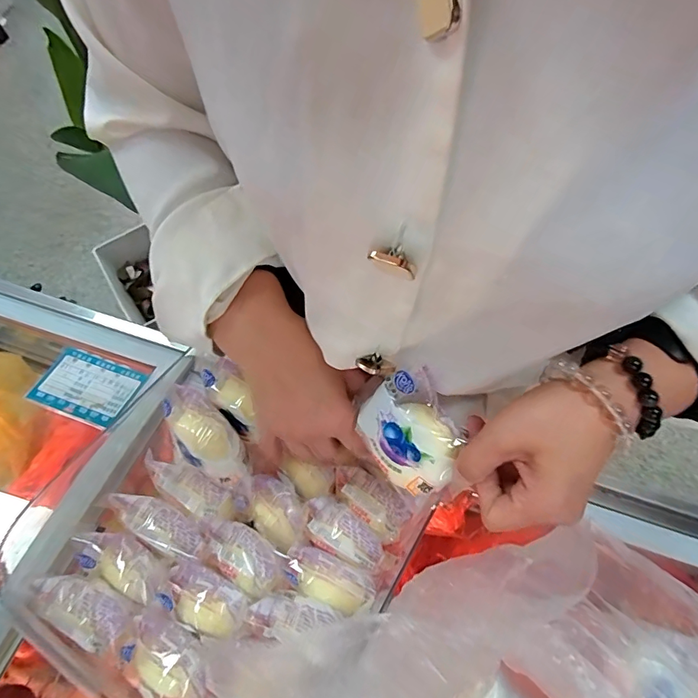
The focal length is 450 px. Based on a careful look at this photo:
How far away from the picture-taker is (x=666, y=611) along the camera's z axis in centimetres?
38.7

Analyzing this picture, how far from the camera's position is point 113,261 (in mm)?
1089

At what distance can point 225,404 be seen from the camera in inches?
14.52

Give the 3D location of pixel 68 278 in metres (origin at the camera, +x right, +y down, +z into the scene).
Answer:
(-0.918, -0.229, 1.462)

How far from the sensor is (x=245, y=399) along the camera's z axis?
1.200ft

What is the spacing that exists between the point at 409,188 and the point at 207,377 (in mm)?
259

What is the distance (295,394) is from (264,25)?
0.672 ft

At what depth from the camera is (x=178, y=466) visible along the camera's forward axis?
0.39 meters

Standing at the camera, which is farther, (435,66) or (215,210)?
(215,210)

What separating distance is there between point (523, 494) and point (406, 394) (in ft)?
0.30

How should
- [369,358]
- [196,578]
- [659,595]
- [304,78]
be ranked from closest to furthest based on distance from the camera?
1. [304,78]
2. [369,358]
3. [196,578]
4. [659,595]

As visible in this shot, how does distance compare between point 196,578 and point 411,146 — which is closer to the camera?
point 411,146

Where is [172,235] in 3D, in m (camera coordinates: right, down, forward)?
(-0.114, -0.073, 0.288)

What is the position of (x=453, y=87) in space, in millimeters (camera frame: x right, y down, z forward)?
(34, -85, 145)

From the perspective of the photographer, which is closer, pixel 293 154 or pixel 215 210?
pixel 293 154

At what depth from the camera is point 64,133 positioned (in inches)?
25.97

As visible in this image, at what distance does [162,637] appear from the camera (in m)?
0.33

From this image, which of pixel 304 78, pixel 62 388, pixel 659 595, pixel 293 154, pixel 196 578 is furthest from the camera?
pixel 62 388

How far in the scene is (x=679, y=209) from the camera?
15.9 cm

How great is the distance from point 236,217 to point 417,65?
0.558 feet

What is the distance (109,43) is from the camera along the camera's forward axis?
0.25 meters

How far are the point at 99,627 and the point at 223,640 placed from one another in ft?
0.29
